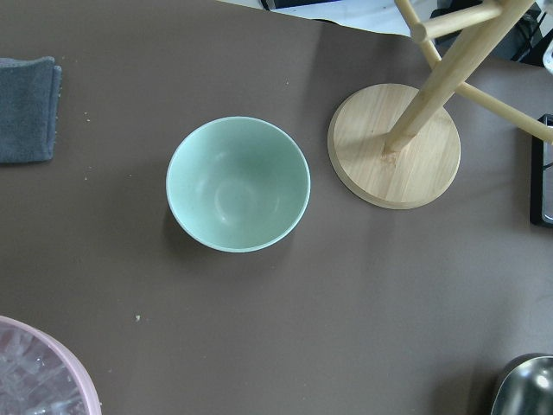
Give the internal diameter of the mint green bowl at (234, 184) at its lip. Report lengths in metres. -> 0.124
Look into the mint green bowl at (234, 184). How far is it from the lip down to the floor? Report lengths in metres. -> 0.050
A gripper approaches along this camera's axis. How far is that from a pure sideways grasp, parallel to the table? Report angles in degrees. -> 74
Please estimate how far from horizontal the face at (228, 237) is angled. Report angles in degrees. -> 58
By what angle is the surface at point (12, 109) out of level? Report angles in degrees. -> 7
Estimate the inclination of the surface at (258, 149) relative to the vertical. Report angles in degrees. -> 34
